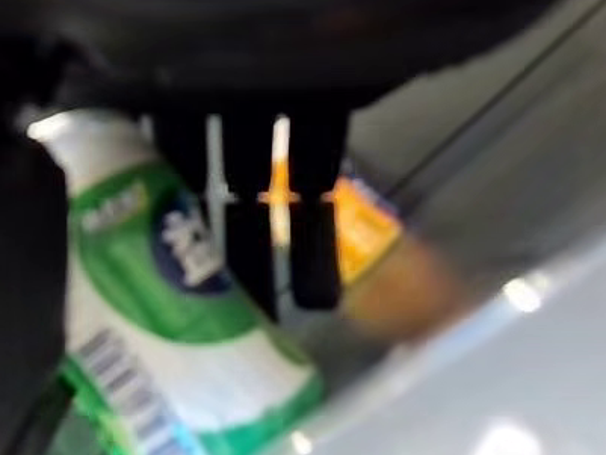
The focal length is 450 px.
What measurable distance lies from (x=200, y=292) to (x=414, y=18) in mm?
64

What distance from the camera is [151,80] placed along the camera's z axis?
0.058 meters

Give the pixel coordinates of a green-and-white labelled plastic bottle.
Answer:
[182, 348]

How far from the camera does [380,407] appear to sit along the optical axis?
0.264 ft

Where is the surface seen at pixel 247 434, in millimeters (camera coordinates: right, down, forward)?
(-12, 43, 95)

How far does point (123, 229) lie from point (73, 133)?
2.2 cm

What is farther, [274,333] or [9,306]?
[274,333]

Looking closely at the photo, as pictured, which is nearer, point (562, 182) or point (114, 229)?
point (114, 229)

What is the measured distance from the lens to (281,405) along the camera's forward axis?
0.101 metres

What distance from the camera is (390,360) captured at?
0.086m

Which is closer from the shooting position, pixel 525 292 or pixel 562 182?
pixel 525 292

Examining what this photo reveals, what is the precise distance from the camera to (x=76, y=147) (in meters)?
0.085

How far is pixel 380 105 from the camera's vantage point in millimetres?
311

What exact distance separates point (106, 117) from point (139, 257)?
0.030 m

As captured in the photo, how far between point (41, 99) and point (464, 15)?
2.63 inches

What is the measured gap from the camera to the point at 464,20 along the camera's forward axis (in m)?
0.078

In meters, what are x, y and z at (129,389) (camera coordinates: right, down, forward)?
(-0.034, 0.032, 0.086)

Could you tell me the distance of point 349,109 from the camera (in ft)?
0.327
